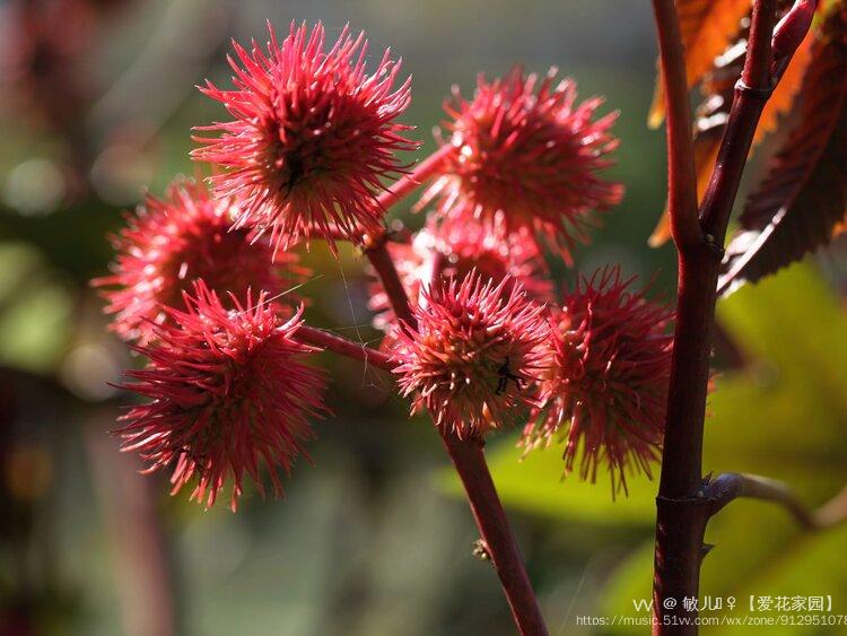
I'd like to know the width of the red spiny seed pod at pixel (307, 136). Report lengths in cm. 2.8 cm.
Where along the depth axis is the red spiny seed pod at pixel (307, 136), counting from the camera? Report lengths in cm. 22.2 cm.
